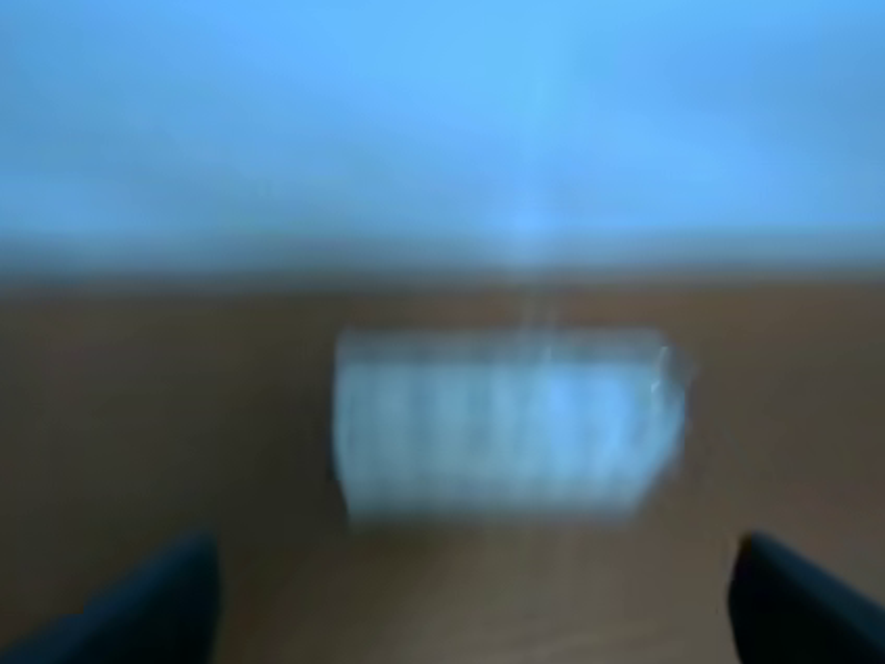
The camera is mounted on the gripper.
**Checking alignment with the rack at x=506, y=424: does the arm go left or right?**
right

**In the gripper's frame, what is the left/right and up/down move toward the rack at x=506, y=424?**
0.4in to the right, 5.0in down

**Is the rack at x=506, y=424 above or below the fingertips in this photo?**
above

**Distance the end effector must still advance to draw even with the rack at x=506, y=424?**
8.6in

